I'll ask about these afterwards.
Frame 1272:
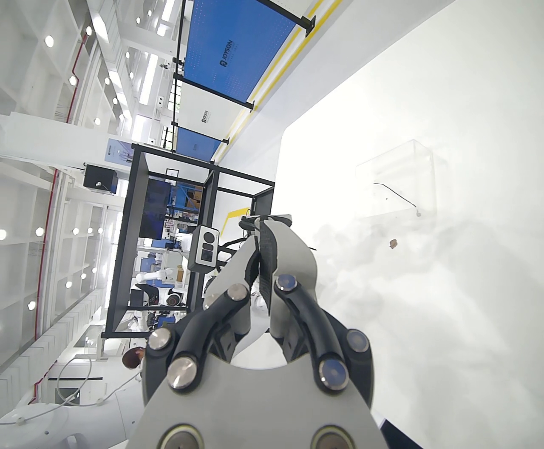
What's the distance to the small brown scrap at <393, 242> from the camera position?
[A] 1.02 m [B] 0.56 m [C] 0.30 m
[C] 0.30 m

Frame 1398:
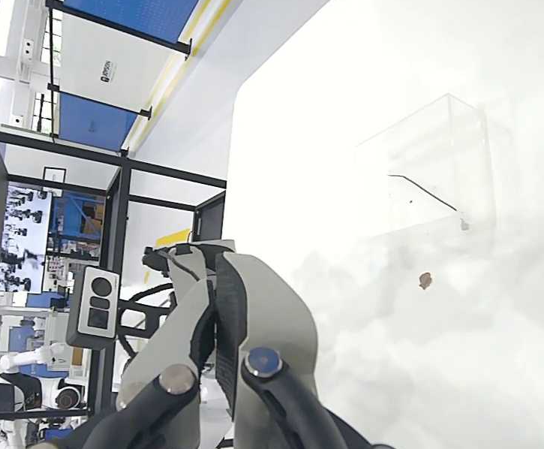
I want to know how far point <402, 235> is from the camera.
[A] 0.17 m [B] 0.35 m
[B] 0.35 m

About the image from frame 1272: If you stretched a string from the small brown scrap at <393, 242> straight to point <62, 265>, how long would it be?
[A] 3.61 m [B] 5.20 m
[B] 5.20 m

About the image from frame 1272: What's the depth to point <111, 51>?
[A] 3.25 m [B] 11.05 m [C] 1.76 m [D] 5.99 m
[A] 3.25 m

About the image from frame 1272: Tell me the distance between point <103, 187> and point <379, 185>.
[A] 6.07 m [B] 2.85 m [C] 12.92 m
[B] 2.85 m

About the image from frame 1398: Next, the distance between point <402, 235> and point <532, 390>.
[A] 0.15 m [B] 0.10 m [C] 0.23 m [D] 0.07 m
[A] 0.15 m

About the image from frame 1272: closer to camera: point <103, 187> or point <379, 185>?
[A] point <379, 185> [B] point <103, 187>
[A] point <379, 185>

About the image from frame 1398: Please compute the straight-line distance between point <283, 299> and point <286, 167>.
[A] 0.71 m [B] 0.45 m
[B] 0.45 m

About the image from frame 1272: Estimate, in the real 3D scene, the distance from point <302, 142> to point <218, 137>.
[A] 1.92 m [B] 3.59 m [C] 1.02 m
[B] 3.59 m

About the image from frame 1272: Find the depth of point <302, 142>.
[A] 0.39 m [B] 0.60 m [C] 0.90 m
[B] 0.60 m

